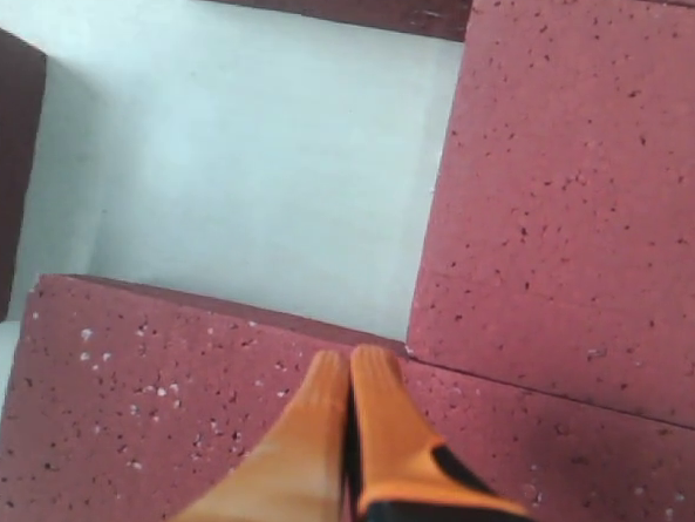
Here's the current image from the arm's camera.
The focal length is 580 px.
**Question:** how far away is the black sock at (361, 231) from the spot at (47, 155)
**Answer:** Not in view

